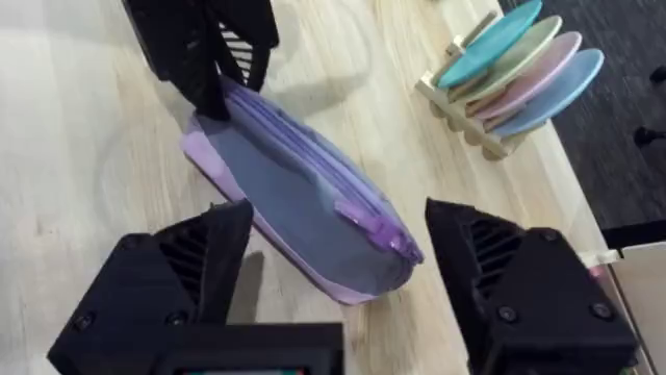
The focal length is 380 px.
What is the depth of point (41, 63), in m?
0.332
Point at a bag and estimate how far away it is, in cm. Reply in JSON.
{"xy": [327, 219], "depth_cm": 26.5}
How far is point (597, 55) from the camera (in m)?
0.332
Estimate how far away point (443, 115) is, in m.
0.421
